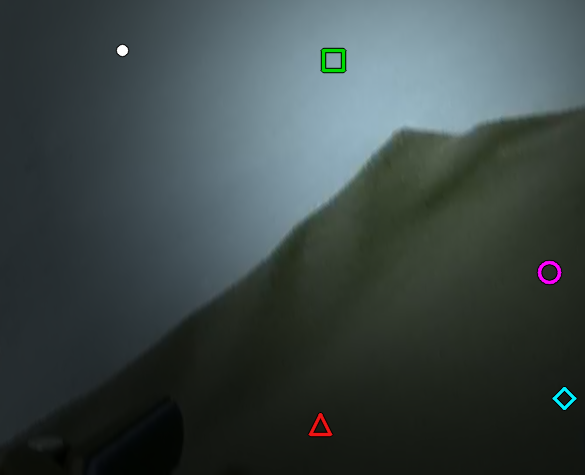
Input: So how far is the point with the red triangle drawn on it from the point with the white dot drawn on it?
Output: The actual distance between the point with the red triangle drawn on it and the point with the white dot drawn on it is close to 23.5 centimeters.
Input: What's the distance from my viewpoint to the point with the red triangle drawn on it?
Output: The estimated depth of the point with the red triangle drawn on it from the camera is 19.4 centimeters.
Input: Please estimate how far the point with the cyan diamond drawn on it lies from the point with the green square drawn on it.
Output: The point with the green square drawn on it lies at a distance from the point with the cyan diamond drawn on it of about 19.9 centimeters.
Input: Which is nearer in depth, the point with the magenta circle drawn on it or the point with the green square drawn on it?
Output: For the point with the magenta circle drawn on it versus the point with the green square drawn on it, closer to the camera is the point with the magenta circle drawn on it.
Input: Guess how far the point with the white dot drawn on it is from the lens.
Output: Looking through the camera, the point with the white dot drawn on it is about 33.6 centimeters away.
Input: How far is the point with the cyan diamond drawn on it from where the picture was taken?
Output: Relative to the camera, the point with the cyan diamond drawn on it sits at a depth of 19.6 centimeters.
